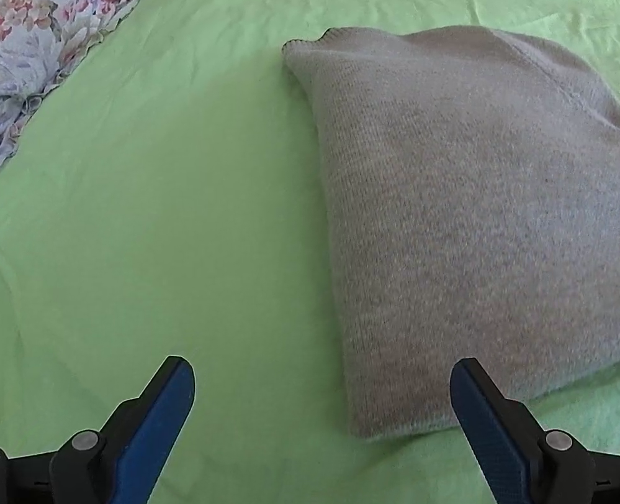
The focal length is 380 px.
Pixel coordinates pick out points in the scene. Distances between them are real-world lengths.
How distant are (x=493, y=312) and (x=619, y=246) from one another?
3.34 inches

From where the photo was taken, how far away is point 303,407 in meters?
0.16

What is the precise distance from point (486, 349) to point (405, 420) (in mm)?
42

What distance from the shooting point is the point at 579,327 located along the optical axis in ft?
0.43

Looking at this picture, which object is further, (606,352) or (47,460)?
(606,352)

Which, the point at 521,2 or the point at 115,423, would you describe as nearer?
the point at 115,423

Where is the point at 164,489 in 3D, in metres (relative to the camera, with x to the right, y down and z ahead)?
(-0.067, 0.107, 0.140)

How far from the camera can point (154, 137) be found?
0.29m

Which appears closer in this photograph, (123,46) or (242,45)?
(242,45)

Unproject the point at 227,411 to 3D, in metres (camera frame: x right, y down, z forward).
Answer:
(-0.038, 0.072, 0.161)

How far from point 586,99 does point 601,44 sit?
27.6 cm

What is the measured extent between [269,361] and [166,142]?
0.657 feet

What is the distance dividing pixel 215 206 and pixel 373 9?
30.8cm

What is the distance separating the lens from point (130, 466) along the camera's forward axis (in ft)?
0.22

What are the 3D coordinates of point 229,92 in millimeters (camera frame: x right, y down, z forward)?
(-70, -139, 310)

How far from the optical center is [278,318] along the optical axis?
185 mm

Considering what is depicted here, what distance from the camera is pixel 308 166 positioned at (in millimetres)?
244

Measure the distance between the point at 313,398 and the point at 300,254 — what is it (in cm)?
7.7

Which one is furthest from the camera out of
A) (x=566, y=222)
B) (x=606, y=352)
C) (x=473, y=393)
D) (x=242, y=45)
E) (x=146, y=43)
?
(x=146, y=43)

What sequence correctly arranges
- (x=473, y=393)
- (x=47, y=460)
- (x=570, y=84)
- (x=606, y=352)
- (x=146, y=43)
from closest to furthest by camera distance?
1. (x=47, y=460)
2. (x=473, y=393)
3. (x=606, y=352)
4. (x=570, y=84)
5. (x=146, y=43)

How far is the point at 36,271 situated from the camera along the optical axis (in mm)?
222

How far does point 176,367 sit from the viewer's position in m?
0.10

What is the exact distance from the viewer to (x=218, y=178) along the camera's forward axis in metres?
0.25
